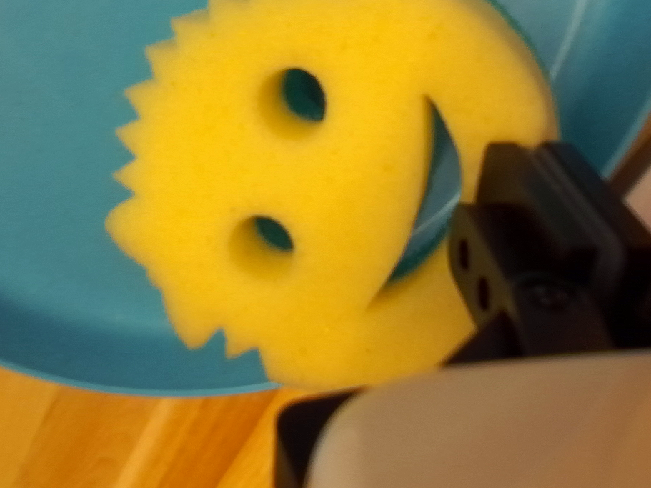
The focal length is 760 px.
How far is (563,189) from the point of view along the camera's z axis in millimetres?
138

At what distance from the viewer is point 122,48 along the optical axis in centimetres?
19.9

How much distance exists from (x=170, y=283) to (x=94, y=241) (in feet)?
0.16

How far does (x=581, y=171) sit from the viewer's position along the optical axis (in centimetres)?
14.3

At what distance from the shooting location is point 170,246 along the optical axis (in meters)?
0.19

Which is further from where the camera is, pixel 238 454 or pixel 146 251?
pixel 238 454

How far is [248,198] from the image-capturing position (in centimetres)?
17.9

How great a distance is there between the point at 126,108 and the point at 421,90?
8.9 cm

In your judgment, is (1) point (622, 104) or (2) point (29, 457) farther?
(2) point (29, 457)

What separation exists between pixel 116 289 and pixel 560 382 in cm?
17.8

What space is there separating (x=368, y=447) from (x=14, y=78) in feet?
0.55

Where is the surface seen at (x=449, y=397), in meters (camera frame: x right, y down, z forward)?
(0.012, 0.015, 0.079)

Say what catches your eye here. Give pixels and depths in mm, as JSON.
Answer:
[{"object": "smiley sponge", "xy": [357, 115], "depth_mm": 166}]

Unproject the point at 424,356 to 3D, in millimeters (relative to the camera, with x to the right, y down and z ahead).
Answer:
(22, 26, 181)

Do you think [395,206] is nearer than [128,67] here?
Yes

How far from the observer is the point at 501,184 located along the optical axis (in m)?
0.15

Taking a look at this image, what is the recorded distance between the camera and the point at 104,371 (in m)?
0.23

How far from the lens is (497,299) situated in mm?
127
